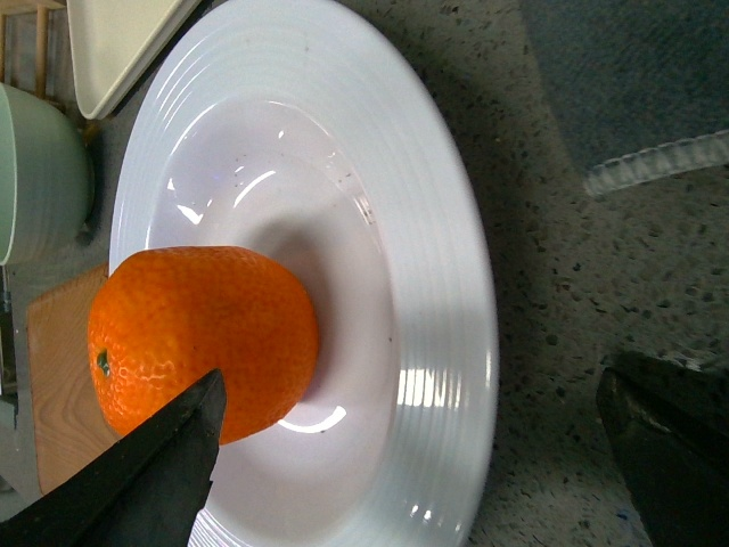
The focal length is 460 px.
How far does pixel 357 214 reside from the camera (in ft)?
0.497

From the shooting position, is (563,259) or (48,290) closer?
(563,259)

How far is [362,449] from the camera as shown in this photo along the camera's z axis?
0.146 m

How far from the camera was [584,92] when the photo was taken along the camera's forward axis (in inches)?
3.76

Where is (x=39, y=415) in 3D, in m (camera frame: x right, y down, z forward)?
(-0.343, 0.144, 0.473)

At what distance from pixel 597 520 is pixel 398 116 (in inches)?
4.02

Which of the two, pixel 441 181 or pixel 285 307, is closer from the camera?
pixel 441 181

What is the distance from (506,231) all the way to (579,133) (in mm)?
29

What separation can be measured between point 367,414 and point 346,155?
0.270ft

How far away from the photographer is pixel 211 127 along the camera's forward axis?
18.0cm

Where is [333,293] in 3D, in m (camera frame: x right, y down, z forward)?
(-0.011, 0.005, 0.162)

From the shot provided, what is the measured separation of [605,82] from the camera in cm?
9.2

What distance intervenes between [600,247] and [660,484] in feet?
0.160

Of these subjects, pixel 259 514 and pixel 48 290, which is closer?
pixel 259 514

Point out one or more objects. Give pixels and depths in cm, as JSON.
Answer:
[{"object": "orange", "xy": [205, 341], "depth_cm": 12.6}]

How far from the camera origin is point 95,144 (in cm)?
35.0

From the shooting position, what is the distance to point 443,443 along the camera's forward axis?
0.338 ft

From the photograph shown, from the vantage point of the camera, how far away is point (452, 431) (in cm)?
10.1
